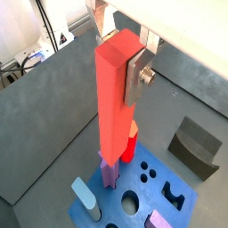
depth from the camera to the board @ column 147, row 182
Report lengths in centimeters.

35.8 centimeters

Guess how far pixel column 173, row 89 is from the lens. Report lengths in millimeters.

583 millimeters

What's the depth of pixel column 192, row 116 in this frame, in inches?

20.3 inches

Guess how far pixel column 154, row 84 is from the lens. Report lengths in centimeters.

60.2 centimeters

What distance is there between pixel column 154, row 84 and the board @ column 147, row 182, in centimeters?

34.9 centimeters

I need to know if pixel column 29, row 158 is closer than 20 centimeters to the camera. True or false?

false

